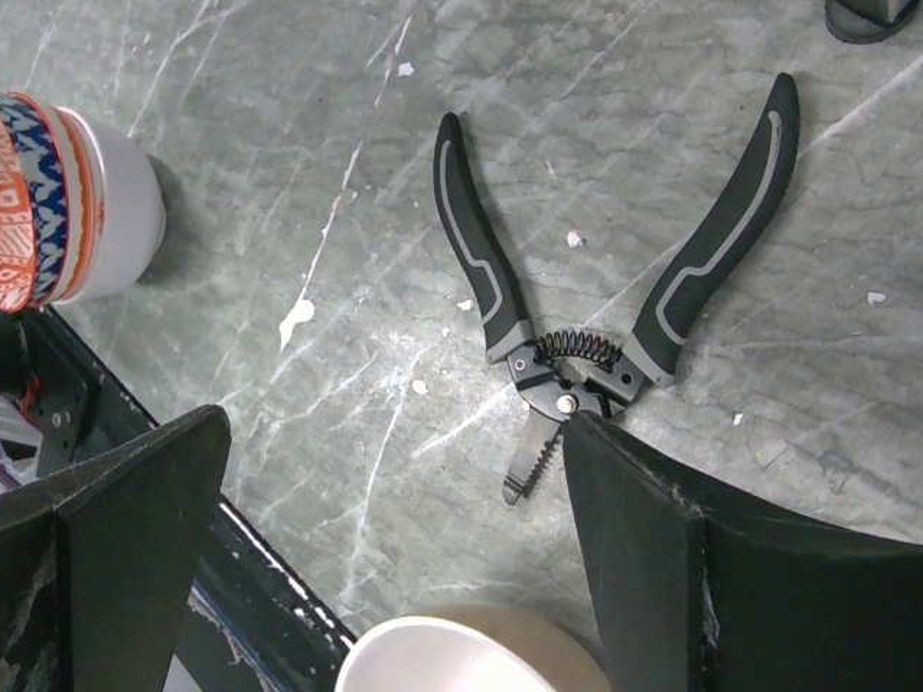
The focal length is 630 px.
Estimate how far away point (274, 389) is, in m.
0.339
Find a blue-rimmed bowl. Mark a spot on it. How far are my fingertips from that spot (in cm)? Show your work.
Where the fingertips would meet: pixel (395, 421), depth ≈ 14.9 cm
Blue-rimmed bowl: pixel (19, 116), depth ≈ 30.2 cm
Forward = object depth − fingertip depth = 30.2 − 14.9 = 15.3 cm
Right of the fingertips ≈ -18.9 cm
Down from the fingertips ≈ -12.9 cm
Straight-line distance = √(forward² + right² + down²) = √(15.3² + (-18.9)² + (-12.9)²) = 27.5 cm
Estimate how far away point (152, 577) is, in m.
0.108
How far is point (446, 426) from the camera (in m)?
0.278
